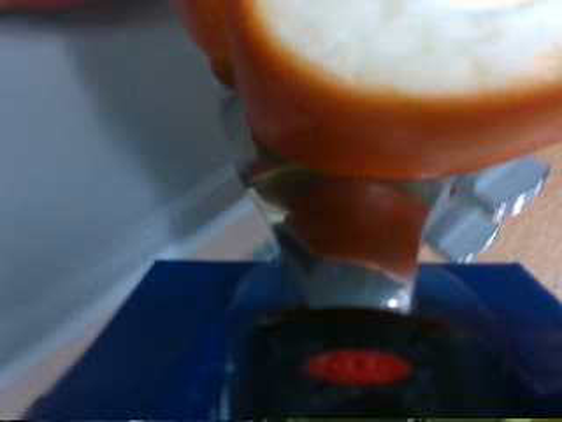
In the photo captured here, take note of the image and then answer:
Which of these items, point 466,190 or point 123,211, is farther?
point 466,190

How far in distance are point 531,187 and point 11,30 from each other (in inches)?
7.42

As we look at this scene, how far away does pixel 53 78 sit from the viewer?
13.4 cm

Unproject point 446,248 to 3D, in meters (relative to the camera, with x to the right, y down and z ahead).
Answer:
(0.078, 0.019, 0.268)

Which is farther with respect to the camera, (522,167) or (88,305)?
(522,167)

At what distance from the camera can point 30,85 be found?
0.134m

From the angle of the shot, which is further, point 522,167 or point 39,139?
point 522,167

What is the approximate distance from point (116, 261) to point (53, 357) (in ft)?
0.081

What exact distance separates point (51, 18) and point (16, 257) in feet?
0.199

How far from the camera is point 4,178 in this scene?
0.421ft

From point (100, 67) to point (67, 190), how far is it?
0.106ft

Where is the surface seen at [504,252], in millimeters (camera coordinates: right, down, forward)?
(158, 31, 396)

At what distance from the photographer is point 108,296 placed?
4.81 inches

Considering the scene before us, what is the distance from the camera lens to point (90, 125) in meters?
0.131

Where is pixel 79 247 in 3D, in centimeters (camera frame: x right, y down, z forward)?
(-4.8, 0.9, 12.4)

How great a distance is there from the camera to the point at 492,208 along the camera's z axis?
0.214 m

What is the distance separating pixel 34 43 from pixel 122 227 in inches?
2.11

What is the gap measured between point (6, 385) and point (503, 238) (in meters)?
0.359

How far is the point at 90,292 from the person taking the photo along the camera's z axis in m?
0.122

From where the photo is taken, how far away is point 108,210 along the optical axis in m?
0.126

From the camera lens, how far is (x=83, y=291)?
12.2 centimetres
